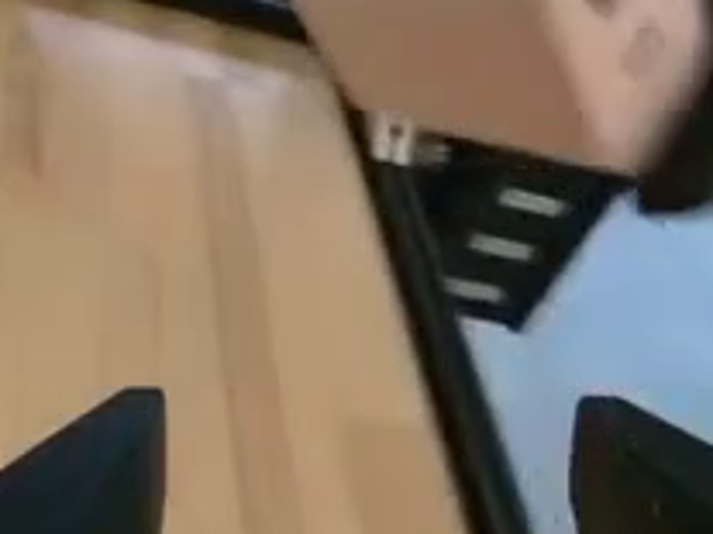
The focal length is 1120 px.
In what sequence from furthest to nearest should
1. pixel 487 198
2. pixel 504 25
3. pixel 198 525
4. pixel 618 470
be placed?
pixel 487 198 → pixel 198 525 → pixel 504 25 → pixel 618 470

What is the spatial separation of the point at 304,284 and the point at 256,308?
35 millimetres

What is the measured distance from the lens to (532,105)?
0.459 ft

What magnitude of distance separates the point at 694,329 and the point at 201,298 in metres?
1.98

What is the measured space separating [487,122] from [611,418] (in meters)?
0.06

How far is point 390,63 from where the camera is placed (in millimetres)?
149

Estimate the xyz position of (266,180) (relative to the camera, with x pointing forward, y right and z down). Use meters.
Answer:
(0.559, -0.046, -0.043)

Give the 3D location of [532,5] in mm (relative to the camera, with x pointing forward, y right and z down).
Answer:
(125, 19, -29)

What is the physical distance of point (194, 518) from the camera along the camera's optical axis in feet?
1.26

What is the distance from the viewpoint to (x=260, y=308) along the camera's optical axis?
0.48 meters

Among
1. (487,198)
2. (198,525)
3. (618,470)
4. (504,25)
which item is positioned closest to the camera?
(618,470)

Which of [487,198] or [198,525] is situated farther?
[487,198]

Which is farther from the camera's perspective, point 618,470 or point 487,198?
point 487,198

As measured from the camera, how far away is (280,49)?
0.66 metres

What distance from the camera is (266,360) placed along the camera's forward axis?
46.1 cm

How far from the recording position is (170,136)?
1.810ft

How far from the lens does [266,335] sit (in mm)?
472

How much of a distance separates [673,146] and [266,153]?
43.7cm

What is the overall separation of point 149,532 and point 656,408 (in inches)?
79.48

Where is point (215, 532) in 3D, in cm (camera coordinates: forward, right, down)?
(38.6, -5.0, 9.2)

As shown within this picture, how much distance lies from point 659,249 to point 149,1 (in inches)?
78.74

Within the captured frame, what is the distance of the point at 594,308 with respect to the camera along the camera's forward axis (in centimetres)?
219.9
